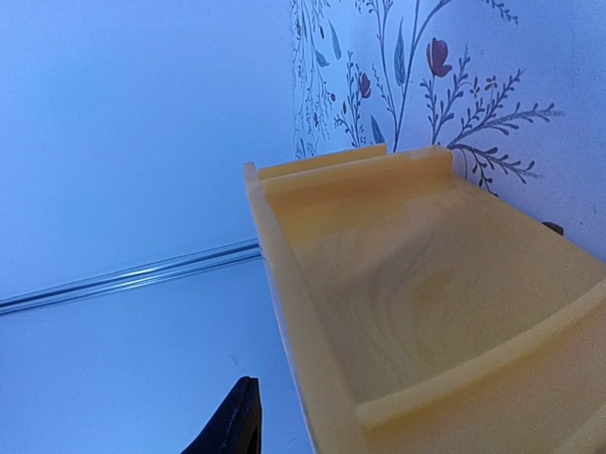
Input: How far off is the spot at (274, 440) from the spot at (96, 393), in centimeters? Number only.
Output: 34.6
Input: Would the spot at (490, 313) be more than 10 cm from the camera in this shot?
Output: No
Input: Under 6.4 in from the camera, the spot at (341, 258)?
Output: Yes
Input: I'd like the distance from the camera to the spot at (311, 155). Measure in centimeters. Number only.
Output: 35.2
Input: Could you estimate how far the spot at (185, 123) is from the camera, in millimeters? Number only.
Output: 355
